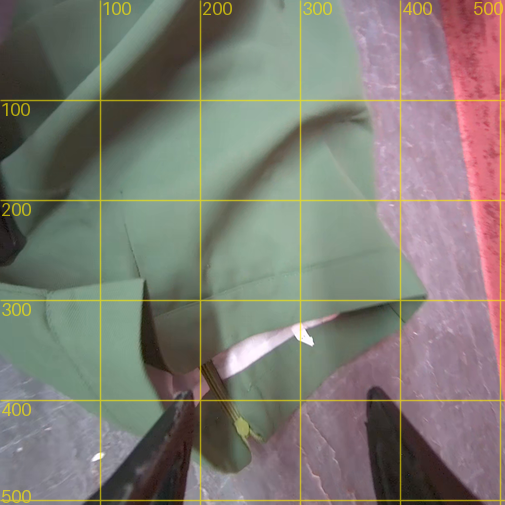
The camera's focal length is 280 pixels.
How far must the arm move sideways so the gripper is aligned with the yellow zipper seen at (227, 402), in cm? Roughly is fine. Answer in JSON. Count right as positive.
{"right_cm": -4}
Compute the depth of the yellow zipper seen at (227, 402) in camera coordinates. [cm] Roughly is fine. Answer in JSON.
{"value_cm": 21}
